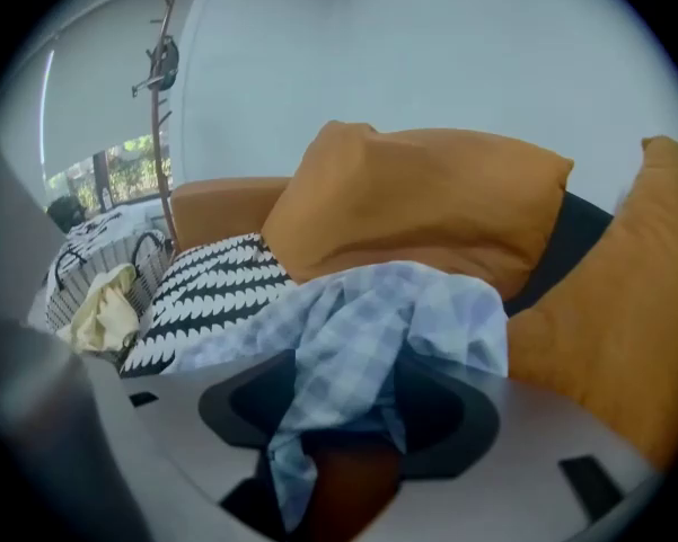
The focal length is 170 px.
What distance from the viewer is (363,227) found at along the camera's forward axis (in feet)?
0.640

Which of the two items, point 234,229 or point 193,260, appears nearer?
point 193,260

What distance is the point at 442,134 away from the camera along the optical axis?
0.510 feet

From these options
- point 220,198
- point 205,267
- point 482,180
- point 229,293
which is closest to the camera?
point 482,180

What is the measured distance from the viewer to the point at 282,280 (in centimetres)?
28.3

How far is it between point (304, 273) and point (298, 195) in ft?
0.456

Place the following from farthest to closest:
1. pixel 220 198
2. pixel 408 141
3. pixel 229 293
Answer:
pixel 220 198 → pixel 229 293 → pixel 408 141

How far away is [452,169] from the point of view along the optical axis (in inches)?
5.54

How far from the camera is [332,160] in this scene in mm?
249

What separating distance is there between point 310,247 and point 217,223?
337 millimetres

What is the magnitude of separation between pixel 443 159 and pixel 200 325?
35.7cm

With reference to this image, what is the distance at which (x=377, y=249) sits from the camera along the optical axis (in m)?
0.192

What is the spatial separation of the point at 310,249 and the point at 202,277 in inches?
8.19

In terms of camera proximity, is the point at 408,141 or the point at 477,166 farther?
the point at 408,141

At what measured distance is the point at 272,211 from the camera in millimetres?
350

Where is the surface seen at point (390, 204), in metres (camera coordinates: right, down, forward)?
(0.058, -0.074, 0.178)

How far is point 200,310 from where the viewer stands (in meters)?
0.203

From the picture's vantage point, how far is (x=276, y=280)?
28.2cm

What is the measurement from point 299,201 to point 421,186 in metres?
0.194

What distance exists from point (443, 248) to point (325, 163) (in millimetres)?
227

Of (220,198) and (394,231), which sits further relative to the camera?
(220,198)

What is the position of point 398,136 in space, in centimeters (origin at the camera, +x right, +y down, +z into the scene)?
(7.8, -17.5, 18.1)

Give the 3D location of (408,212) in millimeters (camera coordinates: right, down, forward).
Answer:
(74, -62, 167)
